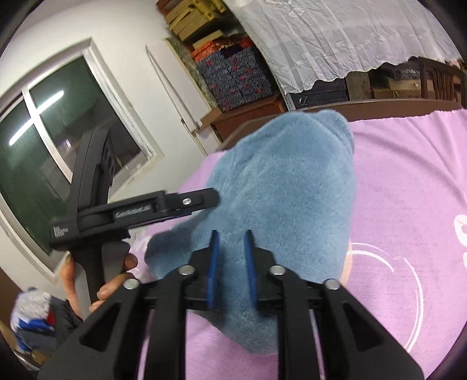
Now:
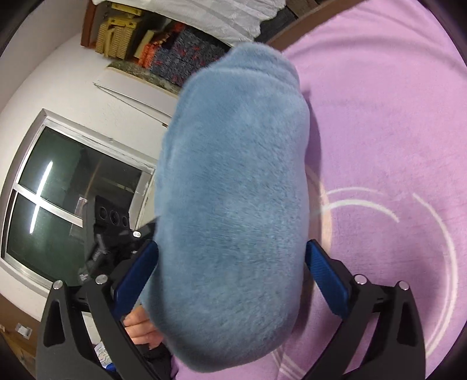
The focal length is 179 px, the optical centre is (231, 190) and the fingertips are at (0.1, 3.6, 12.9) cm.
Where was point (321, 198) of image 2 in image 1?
[347, 245]
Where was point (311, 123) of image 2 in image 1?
[355, 193]
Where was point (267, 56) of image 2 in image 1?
[345, 129]
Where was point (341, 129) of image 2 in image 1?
[371, 206]
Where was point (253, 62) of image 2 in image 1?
[337, 130]
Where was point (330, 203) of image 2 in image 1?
[353, 250]
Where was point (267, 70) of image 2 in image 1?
[344, 141]
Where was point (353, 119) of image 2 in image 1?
[380, 202]
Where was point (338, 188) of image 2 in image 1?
[360, 243]
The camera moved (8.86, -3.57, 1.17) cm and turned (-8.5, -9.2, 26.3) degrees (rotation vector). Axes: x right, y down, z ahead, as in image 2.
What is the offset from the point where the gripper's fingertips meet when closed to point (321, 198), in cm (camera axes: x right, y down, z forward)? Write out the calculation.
Same point in image 1: (347, 245)
Lens distortion: too large to triangulate
Depth ≈ 12.6 cm
Right of the camera ≈ 6.9 cm
Down from the camera ≈ 0.6 cm
From the fingertips = (right, down, depth) - fingertips = (6.9, 0.6, 12.6) - (0.1, 3.6, 12.9) = (6.8, -3.0, -0.3) cm
Is that point where the fingertips would close? no
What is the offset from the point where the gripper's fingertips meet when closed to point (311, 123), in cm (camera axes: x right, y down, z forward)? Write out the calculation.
Same point in image 1: (355, 193)
Lens distortion: too large to triangulate
Depth ≈ 16.0 cm
Right of the camera ≈ 8.1 cm
Down from the camera ≈ -6.9 cm
From the fingertips = (right, down, depth) - fingertips = (8.1, -6.9, 16.0) - (0.1, 3.6, 12.9) = (8.0, -10.5, 3.1) cm
Is that point where the fingertips would close? no
